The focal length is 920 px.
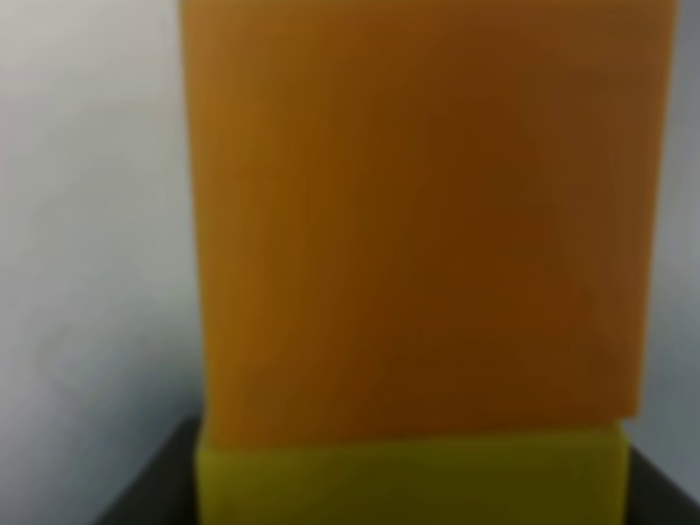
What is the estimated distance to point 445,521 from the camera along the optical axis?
104mm

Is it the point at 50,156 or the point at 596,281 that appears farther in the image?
the point at 50,156

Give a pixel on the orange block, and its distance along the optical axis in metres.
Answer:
(421, 195), 0.092 metres

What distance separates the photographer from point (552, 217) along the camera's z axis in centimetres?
9.4

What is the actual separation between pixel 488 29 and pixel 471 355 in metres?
0.034

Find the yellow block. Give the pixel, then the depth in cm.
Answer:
(409, 513), 10.4 cm

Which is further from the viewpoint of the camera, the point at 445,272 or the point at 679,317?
the point at 679,317

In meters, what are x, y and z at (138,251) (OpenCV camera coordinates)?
(-0.029, -0.002, 0.124)

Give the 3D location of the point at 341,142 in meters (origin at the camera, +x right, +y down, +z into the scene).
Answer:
(-0.001, -0.012, 0.090)

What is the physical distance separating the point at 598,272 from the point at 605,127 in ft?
0.051

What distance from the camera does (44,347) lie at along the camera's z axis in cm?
12.6

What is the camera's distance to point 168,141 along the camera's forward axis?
0.392ft

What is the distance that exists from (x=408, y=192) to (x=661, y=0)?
0.031 m

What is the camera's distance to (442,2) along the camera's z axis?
0.086 m

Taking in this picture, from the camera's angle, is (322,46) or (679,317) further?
(679,317)

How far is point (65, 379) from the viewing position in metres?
0.128

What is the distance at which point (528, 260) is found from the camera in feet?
0.314

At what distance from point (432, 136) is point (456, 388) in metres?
0.028

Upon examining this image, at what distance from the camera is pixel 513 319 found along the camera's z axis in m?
0.098
